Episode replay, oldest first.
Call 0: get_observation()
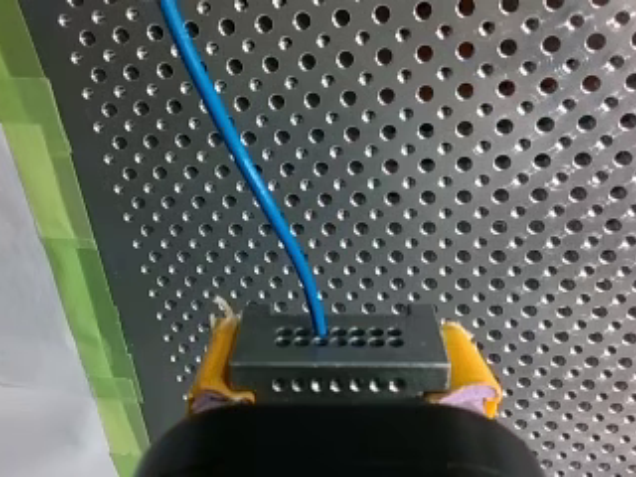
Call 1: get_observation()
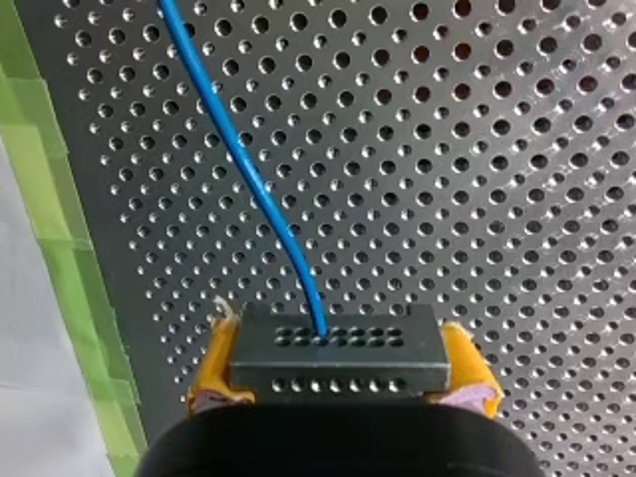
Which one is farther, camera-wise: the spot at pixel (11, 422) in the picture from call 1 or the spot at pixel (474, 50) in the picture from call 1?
That would be the spot at pixel (11, 422) in the picture from call 1.
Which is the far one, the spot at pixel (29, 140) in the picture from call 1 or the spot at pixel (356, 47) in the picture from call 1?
Farther: the spot at pixel (29, 140) in the picture from call 1
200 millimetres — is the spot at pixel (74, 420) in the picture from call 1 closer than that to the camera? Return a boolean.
false
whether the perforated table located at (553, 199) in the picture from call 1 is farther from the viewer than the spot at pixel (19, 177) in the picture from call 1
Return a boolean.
false
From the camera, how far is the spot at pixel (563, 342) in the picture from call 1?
I'd say 379 millimetres.
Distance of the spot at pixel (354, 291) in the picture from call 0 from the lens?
The camera is 388 millimetres from the spot at pixel (354, 291) in the picture from call 0.
